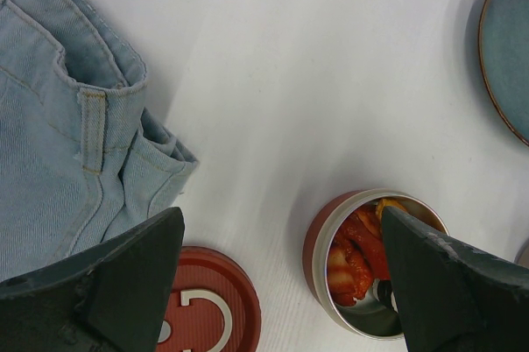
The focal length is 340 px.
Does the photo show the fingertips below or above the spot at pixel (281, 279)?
Above

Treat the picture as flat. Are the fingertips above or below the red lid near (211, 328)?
Above

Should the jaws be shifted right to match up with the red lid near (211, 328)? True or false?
False

